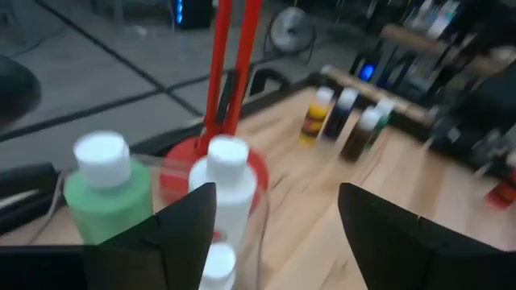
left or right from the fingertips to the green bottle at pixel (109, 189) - left
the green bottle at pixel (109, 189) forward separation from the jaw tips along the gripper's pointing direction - 1.6 in
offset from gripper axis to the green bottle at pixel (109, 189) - left: 4.0 in, then down: 0.9 in
